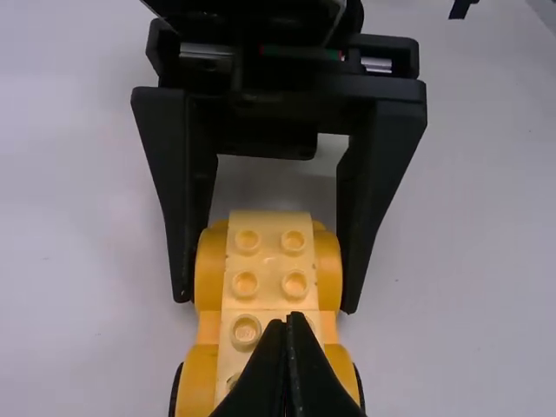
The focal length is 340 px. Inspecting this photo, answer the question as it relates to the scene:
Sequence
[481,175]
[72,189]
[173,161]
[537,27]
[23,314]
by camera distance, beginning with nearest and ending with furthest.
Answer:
[173,161] → [23,314] → [72,189] → [481,175] → [537,27]

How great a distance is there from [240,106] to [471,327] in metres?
0.137

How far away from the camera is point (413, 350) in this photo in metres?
0.143

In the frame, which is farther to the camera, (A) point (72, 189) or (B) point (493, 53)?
(B) point (493, 53)

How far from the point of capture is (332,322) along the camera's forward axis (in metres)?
0.122

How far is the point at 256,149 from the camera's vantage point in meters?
0.157

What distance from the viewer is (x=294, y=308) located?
111 millimetres

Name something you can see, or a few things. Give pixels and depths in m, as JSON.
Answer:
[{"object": "pale yellow brick", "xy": [270, 261], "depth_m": 0.117}]

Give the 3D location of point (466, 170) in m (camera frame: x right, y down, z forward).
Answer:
(0.111, -0.025, 0.207)

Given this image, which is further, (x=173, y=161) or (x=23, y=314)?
(x=23, y=314)

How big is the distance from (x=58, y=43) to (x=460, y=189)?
291 millimetres

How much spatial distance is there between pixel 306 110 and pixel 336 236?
49mm

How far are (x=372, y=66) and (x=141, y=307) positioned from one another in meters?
0.133

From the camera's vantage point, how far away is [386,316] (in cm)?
15.0

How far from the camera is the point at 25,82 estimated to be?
0.710 ft

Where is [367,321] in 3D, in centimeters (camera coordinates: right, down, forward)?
(3.6, 4.8, 14.8)

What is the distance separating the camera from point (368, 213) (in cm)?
12.0

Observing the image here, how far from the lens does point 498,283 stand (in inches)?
6.47
